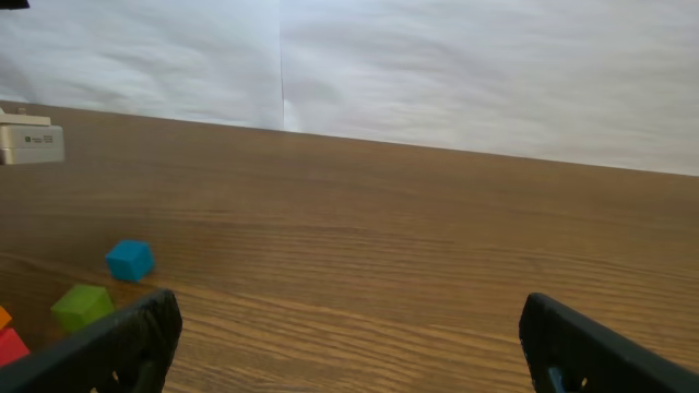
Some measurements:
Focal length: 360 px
Question: How far off is the green cube near [81, 306] from the hand's fingertips (centimeters)? Digits only.
Answer: 27.2

Question: Given the gripper's current pointing direction, how far ahead of the fingertips is the blue cube near [129, 260] (centimeters)? Digits only.
Answer: 17.9

Question: Suppose you drive the end effector forward by 9 centimeters. Would you still come up short of the white box near [31, 142]?
Answer: yes

